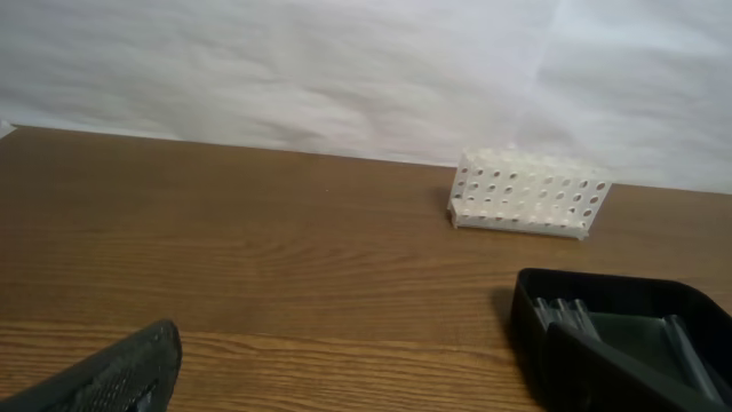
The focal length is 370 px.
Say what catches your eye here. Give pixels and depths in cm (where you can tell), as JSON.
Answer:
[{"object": "white wall", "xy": [286, 69], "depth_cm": 56.1}, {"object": "rack", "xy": [527, 193], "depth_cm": 46.1}, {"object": "tray", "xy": [618, 343]}]

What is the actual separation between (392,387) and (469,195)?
26.5 cm

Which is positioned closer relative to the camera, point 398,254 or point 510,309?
point 510,309

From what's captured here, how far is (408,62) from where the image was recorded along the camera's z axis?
55.8 cm

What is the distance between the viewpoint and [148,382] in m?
0.085

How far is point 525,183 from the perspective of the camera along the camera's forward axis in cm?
45.4

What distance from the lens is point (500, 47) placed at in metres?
0.548

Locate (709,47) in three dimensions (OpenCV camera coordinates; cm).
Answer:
(52.3, -23.8, 55.0)

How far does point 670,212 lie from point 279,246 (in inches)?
24.43

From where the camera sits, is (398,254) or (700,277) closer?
(398,254)

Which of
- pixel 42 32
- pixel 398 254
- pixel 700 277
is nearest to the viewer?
pixel 398 254

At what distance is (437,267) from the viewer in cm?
40.3

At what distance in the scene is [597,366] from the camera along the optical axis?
0.074 meters

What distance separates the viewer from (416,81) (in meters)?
0.573

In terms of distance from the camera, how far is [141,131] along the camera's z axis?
0.610m

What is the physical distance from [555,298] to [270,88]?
18.91 inches

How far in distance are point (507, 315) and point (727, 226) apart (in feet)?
1.606

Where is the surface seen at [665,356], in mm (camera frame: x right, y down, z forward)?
(273, 133, 328)
